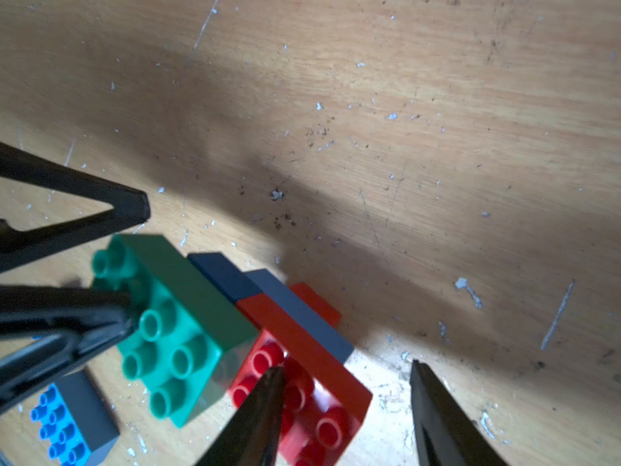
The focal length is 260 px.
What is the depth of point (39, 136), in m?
0.252
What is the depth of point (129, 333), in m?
0.089
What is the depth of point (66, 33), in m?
0.245
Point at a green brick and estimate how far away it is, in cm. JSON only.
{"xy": [187, 348], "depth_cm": 7.9}
